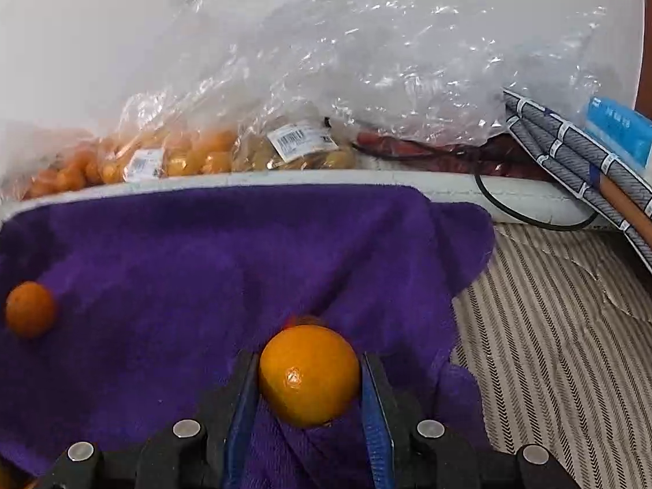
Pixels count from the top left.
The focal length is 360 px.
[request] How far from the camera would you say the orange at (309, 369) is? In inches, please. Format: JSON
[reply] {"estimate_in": 4.0}
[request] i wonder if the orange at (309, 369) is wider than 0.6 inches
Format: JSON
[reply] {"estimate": true}
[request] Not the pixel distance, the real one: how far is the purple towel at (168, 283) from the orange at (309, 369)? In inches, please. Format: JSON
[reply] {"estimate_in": 6.0}
